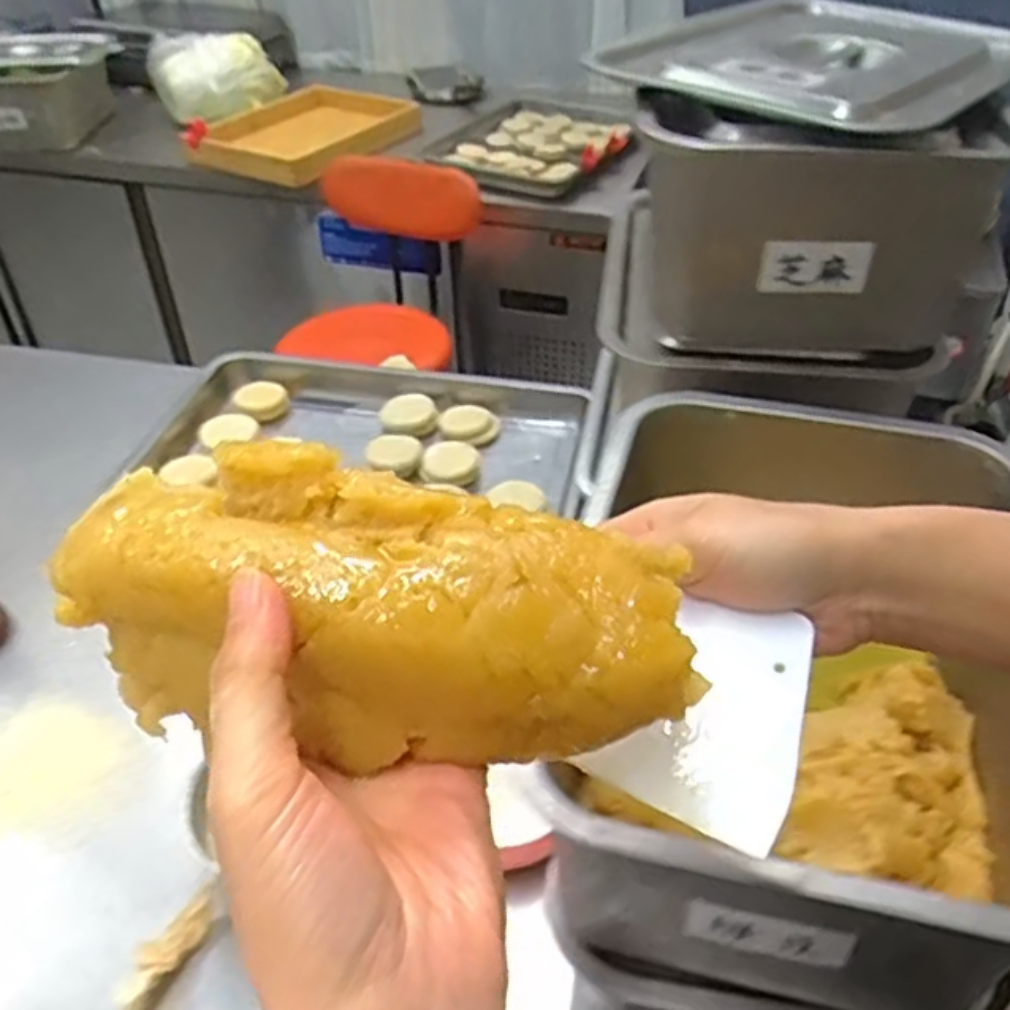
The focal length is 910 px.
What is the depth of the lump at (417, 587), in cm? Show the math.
Endpoints: (54, 553), (704, 680)
Physical size ≈ 18.4 cm
Size in pixels = √((704 - 54)² + (680 - 553)²) = 662 px
Depth = focal length · physical size / size in pixels = 910 · 18.4 / 662 = 25.3 cm
